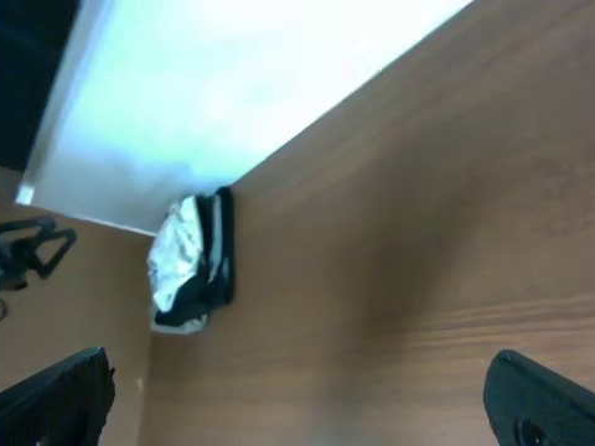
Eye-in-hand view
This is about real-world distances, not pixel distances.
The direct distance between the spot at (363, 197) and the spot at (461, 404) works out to 29.3 centimetres.
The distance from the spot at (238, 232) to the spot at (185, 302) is 19.3 centimetres.
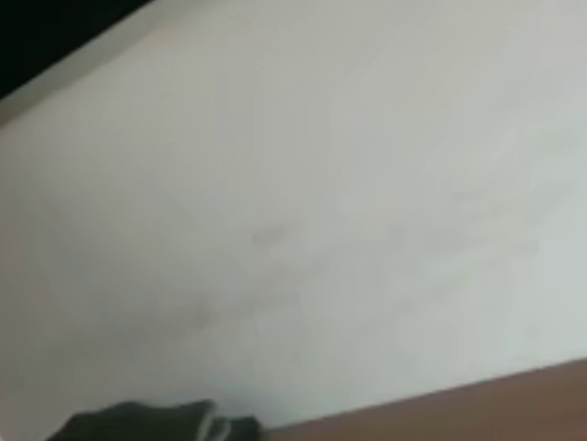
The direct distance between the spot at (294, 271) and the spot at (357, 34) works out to 22.2 centimetres.
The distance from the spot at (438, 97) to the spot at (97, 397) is 53.9 centimetres.
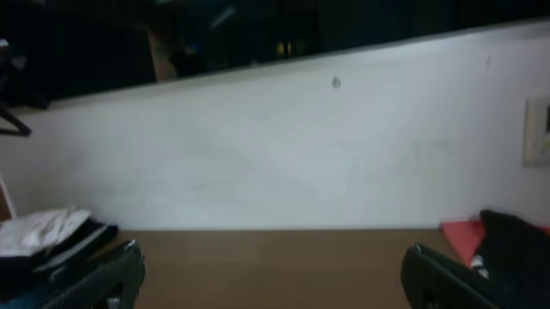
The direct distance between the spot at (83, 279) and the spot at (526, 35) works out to 69.6 centimetres.
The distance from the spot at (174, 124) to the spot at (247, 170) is 21.6 centimetres.
